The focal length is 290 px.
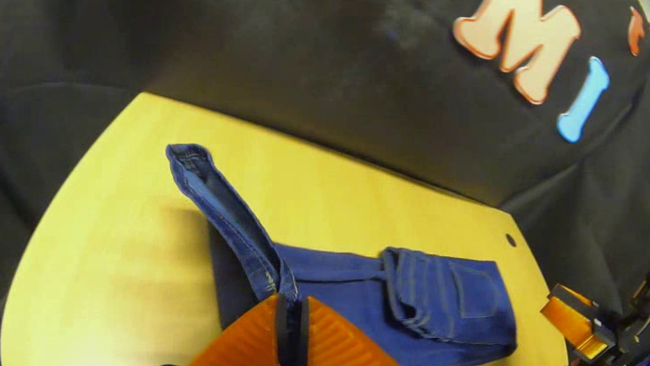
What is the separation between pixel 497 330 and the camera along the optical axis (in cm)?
35.4

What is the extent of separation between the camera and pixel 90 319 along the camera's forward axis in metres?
0.149

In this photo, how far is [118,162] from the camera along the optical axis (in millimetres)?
285

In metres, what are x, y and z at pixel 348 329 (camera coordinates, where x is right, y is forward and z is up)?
(0.011, 0.103, -0.068)

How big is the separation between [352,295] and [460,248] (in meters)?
0.307

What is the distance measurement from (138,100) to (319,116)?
12.18 inches

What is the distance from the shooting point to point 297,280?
0.951 feet

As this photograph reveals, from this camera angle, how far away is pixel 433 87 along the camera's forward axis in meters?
0.421

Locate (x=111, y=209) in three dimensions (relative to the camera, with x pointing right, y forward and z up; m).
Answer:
(-0.226, 0.239, -0.032)

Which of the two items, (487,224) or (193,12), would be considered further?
(487,224)

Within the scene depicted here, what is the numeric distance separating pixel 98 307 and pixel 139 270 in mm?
60

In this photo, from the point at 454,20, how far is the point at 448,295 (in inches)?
18.17

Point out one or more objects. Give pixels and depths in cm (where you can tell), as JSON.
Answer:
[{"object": "cuffs", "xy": [190, 163]}, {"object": "yellow wooden table", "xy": [114, 285], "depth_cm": 18.6}]

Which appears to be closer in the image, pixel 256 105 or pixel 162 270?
pixel 162 270

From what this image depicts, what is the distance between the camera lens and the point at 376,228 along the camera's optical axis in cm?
42.8

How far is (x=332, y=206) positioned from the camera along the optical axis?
418 mm

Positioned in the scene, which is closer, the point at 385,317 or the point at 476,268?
the point at 385,317

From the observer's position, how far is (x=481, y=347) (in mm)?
314
